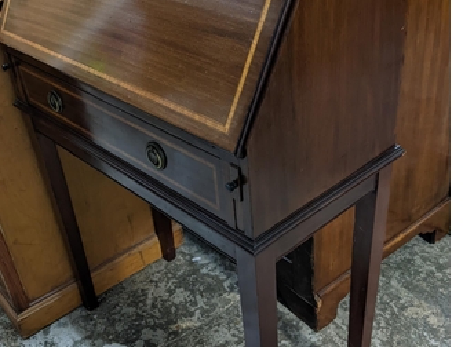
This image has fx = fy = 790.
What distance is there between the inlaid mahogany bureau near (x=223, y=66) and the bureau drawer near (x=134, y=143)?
0.33 metres
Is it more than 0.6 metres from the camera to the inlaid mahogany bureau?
yep
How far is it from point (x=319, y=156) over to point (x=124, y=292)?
1.26 metres
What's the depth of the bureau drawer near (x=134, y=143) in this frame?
1.65 metres
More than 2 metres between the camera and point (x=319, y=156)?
nope
